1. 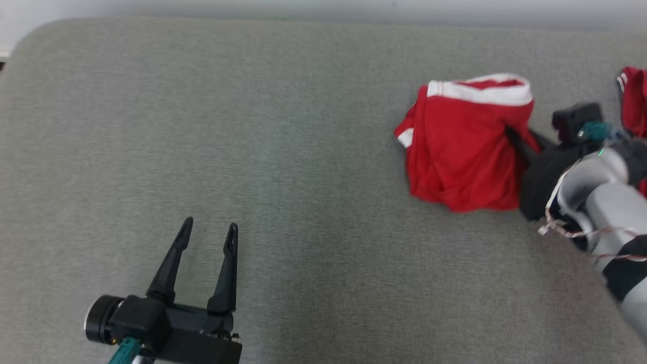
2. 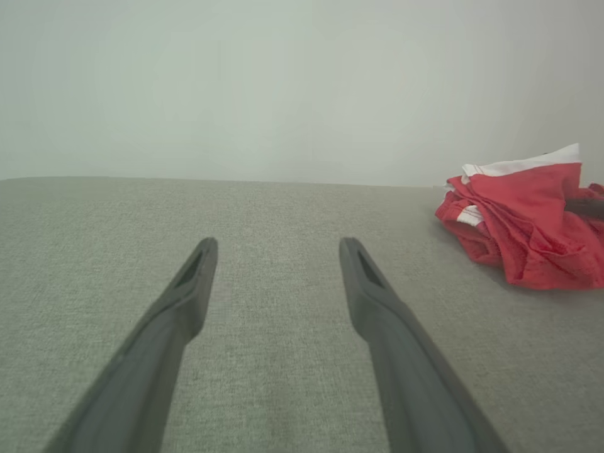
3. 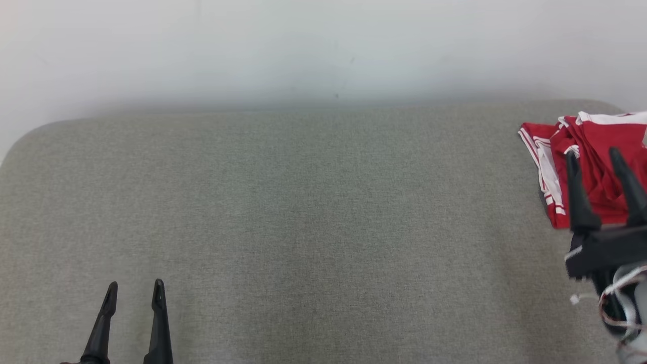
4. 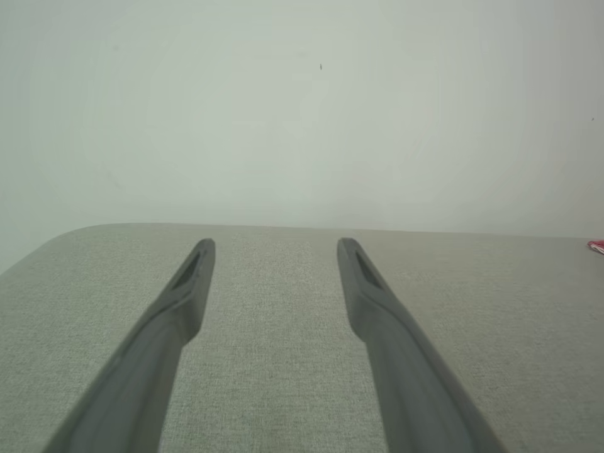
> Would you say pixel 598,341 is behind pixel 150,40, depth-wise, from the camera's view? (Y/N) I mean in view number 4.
N.
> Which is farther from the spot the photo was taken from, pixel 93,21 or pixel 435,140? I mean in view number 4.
Pixel 435,140.
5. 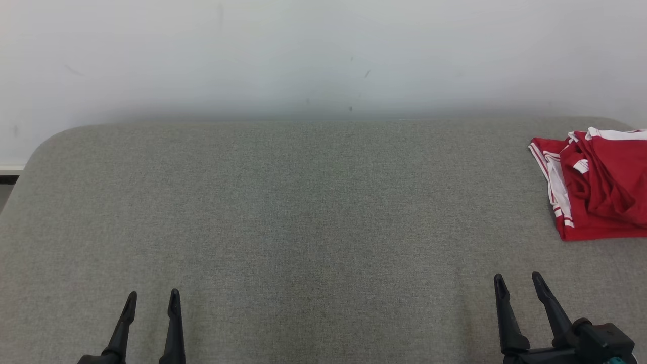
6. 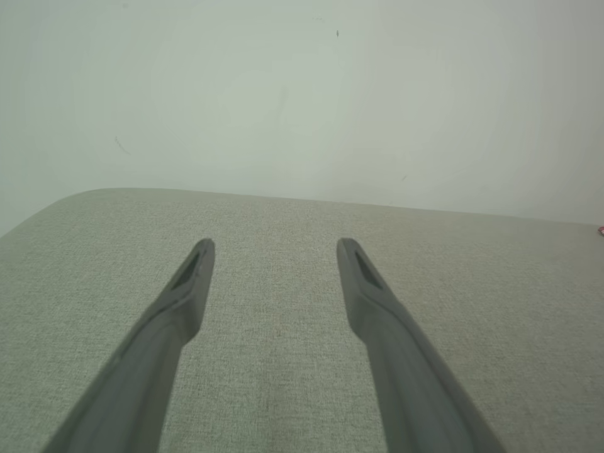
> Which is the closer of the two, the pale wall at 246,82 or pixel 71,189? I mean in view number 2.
Pixel 71,189.
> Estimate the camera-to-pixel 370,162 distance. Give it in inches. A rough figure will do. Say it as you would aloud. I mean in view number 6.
Twenty-five inches.
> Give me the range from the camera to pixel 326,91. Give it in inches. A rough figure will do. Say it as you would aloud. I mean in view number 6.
Twenty-two inches.
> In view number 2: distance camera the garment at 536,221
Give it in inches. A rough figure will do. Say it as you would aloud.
Ten inches.
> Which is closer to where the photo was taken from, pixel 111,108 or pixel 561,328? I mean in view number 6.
Pixel 561,328.
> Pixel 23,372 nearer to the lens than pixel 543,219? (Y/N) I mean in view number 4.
Y.
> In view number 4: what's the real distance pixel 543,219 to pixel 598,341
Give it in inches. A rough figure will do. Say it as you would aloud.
Twenty inches.
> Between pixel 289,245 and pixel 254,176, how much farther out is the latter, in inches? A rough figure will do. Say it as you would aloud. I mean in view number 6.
Eleven inches.
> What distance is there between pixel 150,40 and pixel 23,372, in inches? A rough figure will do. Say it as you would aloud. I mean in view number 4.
Twenty inches.
